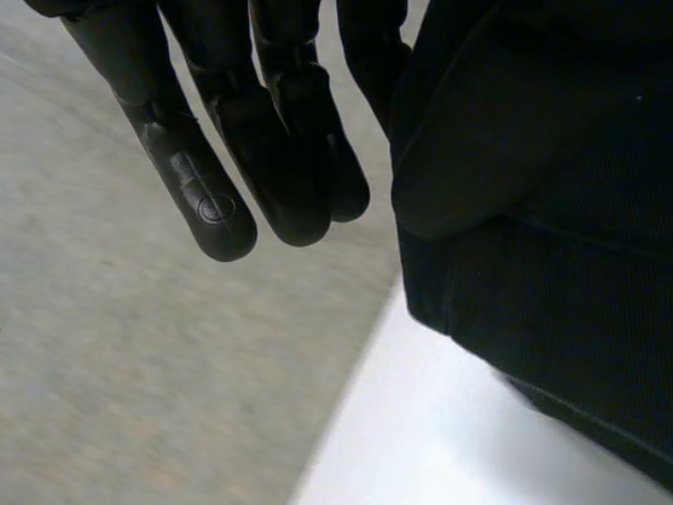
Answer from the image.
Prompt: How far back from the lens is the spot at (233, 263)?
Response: Looks like 57.1cm.

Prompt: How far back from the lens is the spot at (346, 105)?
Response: Looks like 62.8cm.

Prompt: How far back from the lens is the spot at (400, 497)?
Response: Looks like 35.1cm.

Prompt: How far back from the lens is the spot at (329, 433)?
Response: Looks like 56.6cm.

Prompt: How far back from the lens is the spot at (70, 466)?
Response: Looks like 50.7cm.

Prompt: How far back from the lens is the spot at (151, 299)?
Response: Looks like 54.4cm.

